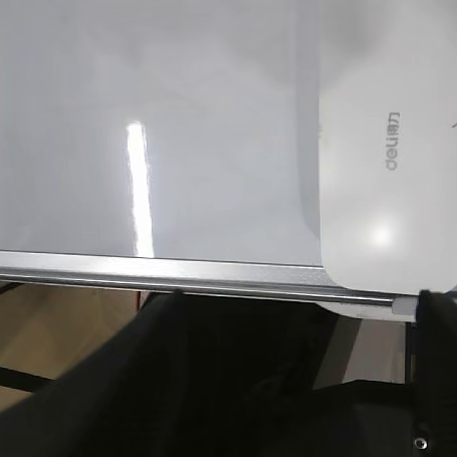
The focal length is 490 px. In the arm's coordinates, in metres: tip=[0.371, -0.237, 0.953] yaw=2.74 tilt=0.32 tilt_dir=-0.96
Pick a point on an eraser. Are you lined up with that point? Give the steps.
Eraser: pixel (400, 181)
Where the gripper would land: (352, 228)
Gap right in the picture ≈ 0.018 m
Gap up in the picture ≈ 0.022 m
Picture right, in the arm's axes = (cos(yaw), sin(yaw)) = (cos(2.74), sin(2.74)) = (-0.920, 0.391)
Picture up, in the arm's axes = (-sin(yaw), cos(yaw)) = (-0.391, -0.920)
Move = gap right × picture right + gap up × picture up = 0.018 × (-0.920, 0.391) + 0.022 × (-0.391, -0.920) = (-0.025, -0.013) m
Target = tip + move = (0.371, -0.237) + (-0.025, -0.013) = (0.346, -0.250) m
Distance to move = √((-0.025)² + (-0.013)²) = 0.028 m
Lined up (within 0.02 m)? 0.028 ≥ 0.02, so no
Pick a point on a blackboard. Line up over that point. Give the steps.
Blackboard: pixel (179, 131)
Where the gripper would land: (352, 228)
Gap right in the picture ≈ -0.096 m
Gap up in the picture ≈ 0.036 m
Picture right, in the arm's axes = (cos(yaw), sin(yaw)) = (cos(2.74), sin(2.74)) = (-0.920, 0.391)
Picture up, in the arm's axes = (-sin(yaw), cos(yaw)) = (-0.391, -0.920)
Move = gap right × picture right + gap up × picture up = -0.096 × (-0.920, 0.391) + 0.036 × (-0.391, -0.920) = (0.074, -0.071) m
Target = tip + move = (0.371, -0.237) + (0.074, -0.071) = (0.445, -0.308) m
Distance to move = √(0.074² + (-0.071)²) = 0.103 m
Already lined up (within 0.02 m)? 0.103 ≥ 0.02, so no
